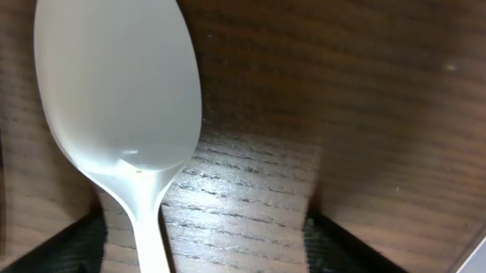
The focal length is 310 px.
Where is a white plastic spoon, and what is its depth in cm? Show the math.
Location: (119, 65)
Endpoints: (47, 121), (201, 121)
Size in pixels = 201 - 47 = 154 px
True size ~ 3.7 cm
Distance from the camera = focal length * true size / size in pixels = 310 * 3.7 / 154 = 7.4 cm
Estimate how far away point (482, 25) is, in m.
0.067
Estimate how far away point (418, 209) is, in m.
0.092
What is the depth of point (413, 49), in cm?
6.9
